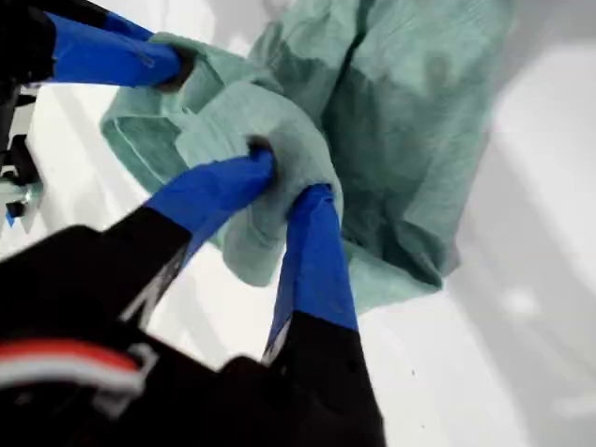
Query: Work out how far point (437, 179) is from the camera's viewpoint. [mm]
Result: about 241 mm
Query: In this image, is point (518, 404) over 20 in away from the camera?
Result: no
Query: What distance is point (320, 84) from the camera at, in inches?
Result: about 10 in
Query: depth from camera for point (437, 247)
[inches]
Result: about 10 in
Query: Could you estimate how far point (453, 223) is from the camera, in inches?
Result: about 10 in
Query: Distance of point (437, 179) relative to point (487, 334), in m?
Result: about 0.09 m
